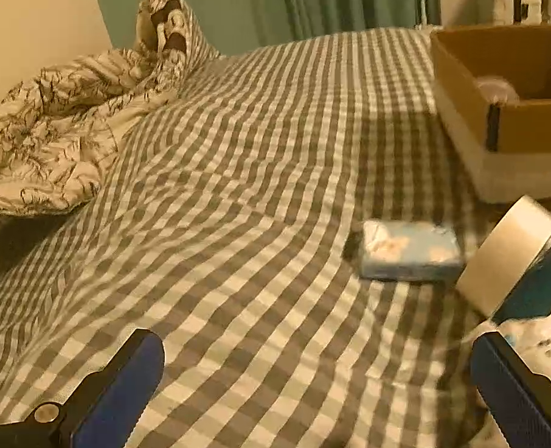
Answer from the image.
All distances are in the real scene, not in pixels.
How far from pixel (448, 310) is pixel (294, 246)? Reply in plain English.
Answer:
I get 115 millimeters.
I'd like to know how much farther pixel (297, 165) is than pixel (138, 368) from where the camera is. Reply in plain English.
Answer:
It's 288 millimeters farther away.
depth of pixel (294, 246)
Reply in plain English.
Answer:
Roughly 253 millimeters.
